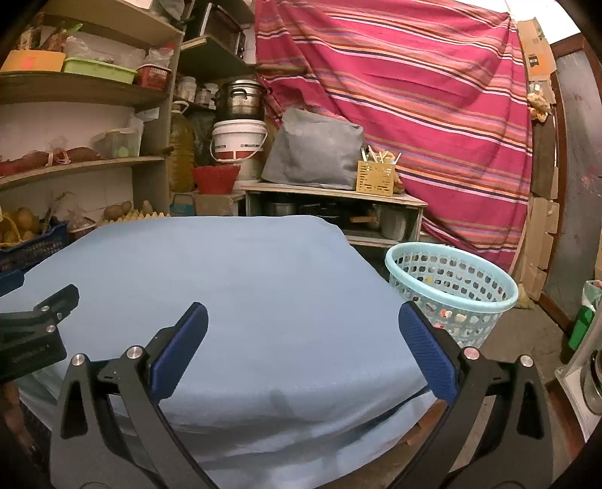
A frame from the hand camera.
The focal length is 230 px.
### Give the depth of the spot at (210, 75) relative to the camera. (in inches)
About 43.8 inches from the camera.

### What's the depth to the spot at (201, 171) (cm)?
Maybe 91.5 centimeters.

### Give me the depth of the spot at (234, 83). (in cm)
Somewhere near 96.9 centimeters.

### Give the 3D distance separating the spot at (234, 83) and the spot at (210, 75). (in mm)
They're about 347 millimeters apart.

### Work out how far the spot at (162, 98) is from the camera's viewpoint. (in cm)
I'd estimate 75.8 centimeters.

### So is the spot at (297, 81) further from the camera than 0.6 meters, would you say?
yes

